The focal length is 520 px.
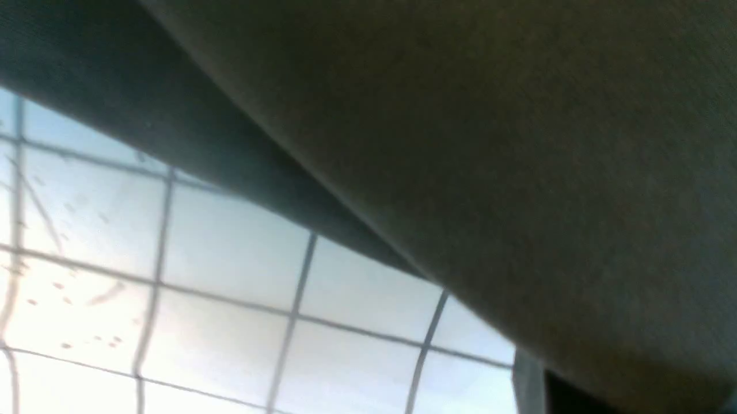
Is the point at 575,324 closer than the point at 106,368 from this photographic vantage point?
Yes

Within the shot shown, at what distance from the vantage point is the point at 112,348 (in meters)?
0.177

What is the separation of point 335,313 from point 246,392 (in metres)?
0.044

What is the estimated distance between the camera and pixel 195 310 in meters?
0.171

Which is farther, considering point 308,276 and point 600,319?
point 308,276

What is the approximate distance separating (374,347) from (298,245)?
0.043m

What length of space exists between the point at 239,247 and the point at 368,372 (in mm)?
60

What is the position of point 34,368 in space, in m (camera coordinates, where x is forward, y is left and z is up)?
(0.182, 0.120, -0.053)

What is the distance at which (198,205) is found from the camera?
15.7 cm

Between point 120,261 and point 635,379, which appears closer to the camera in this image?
point 635,379

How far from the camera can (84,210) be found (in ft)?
0.524

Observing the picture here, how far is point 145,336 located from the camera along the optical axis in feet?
0.574

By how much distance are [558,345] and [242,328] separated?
112 mm

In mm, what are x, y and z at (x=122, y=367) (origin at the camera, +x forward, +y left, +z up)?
(179, 87, -52)

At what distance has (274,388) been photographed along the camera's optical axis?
179 mm

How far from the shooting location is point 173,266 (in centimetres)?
16.5

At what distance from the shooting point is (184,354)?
176 millimetres

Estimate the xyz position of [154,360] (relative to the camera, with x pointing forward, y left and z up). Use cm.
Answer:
(17.8, 7.6, -4.9)

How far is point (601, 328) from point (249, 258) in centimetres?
10.7

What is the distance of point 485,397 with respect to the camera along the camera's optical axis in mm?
176

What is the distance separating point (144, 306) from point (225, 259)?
0.110 ft
